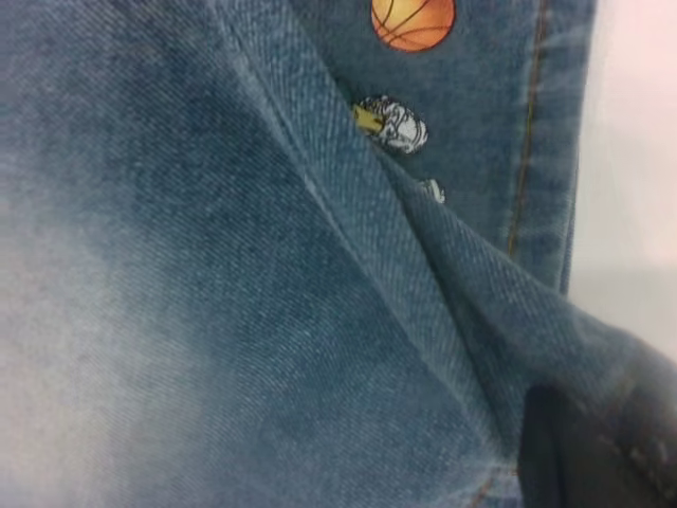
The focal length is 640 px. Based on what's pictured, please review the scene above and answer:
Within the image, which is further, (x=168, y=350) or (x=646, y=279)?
(x=646, y=279)

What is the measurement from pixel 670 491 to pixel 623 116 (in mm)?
201

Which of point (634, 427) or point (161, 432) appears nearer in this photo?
point (634, 427)

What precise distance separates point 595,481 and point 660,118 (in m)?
0.219

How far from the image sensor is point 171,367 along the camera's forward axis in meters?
0.159

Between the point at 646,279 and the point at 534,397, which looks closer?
the point at 534,397

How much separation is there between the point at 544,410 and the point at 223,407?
8.0cm

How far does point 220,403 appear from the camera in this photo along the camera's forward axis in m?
0.160

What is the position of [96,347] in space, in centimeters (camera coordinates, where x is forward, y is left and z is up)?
(15.9, 5.8, -2.2)

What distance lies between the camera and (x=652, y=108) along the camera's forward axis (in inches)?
10.52

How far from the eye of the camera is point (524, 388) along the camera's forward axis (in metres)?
0.130

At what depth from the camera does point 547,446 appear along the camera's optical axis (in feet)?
0.338

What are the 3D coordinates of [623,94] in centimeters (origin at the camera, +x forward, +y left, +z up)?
(27.0, -12.0, 6.9)

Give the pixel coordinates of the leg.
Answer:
[213, 275]

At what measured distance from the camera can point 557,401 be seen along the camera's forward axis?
116 mm

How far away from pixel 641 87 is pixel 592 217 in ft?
0.192

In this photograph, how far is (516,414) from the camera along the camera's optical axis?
130mm

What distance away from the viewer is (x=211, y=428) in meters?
0.161
